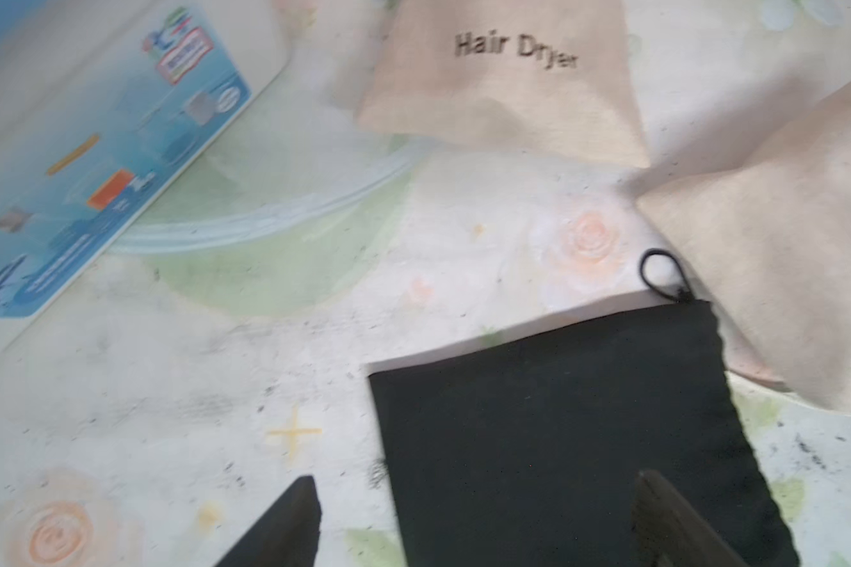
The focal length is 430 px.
Q: Should the gripper move to the right or to the left in order to pull away from the beige pouch at (810, 239)?
A: Left
Q: Seen in the photo, is the black cloth drawstring pouch at (524, 431) positioned left or right of the beige pouch at (810, 239)?
A: Left
Q: If someone slid the black cloth drawstring pouch at (524, 431) over to the beige pouch at (810, 239), would it travel up or down in the frame?
A: Up
